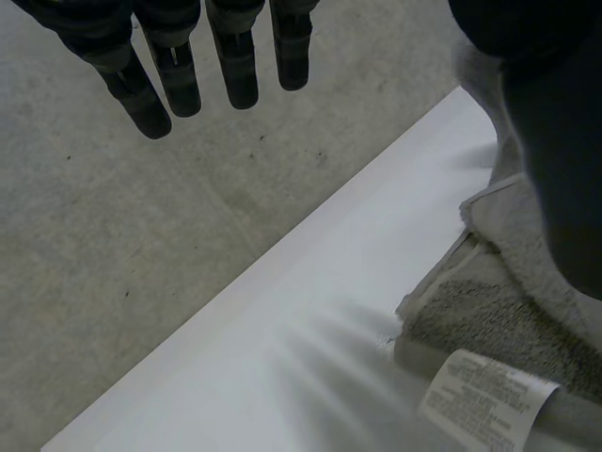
> Tell me the distance from the viewpoint to the point at (312, 211).
roughly 71.0 cm
> Would you say the point at (80, 265) sits under 30 cm away from the camera?
no
> The point at (261, 187) is less than 40 cm from camera, true?
no
> How far away does the point at (37, 36) sit from the point where this was shot?
roughly 53.9 cm
> How far from the camera would you say the point at (149, 375) is?
roughly 53.2 cm
> Work out how far the point at (134, 368) is from the camera's viewpoint.
roughly 59.4 cm
> Estimate how far from the lens the point at (109, 392) is.
roughly 57.3 cm
